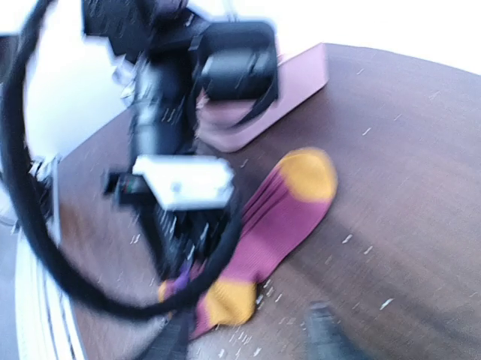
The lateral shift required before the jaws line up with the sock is 4.6 cm to the right.
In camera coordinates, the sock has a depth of 24.8 cm.
